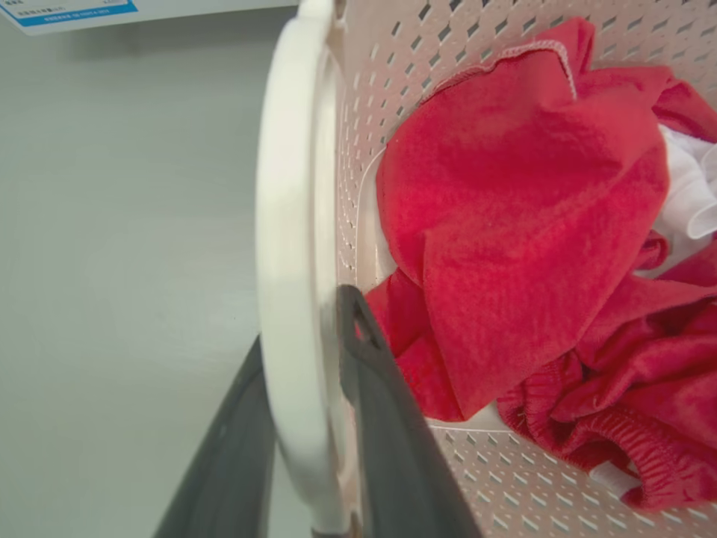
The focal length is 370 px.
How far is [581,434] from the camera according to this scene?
168 mm

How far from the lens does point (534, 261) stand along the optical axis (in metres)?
0.153

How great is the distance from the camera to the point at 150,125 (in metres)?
0.250

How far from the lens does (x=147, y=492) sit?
8.62 inches

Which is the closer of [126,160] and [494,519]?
[494,519]

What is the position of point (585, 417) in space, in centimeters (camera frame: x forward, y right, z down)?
(16.7, 9.9, 6.5)

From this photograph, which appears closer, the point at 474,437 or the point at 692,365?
the point at 692,365

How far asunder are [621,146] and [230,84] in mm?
237

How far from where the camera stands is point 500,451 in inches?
7.44

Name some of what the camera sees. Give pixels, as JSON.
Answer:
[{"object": "blue label", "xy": [68, 9]}]

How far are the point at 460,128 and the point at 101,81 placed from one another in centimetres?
25.8

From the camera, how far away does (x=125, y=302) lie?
233 mm

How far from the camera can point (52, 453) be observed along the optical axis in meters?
0.213

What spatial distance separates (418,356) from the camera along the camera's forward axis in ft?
0.574

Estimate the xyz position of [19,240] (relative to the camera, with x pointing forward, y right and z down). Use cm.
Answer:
(22.9, -24.1, -2.1)

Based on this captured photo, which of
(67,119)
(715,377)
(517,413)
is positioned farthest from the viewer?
(67,119)

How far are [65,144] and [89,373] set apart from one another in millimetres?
165

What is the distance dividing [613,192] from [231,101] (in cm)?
23.3
